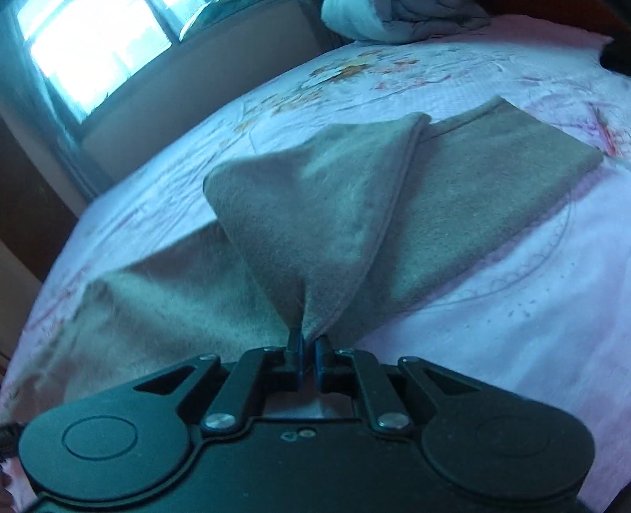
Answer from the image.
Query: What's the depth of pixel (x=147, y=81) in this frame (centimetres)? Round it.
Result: 120 centimetres
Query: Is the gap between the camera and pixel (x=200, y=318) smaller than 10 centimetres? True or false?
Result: false
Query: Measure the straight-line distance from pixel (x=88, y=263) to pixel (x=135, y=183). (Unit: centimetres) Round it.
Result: 46 centimetres
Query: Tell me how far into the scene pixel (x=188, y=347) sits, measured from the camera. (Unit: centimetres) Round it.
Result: 17 centimetres
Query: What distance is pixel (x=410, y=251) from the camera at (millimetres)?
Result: 167 millimetres
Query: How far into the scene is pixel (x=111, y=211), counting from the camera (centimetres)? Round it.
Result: 78 centimetres
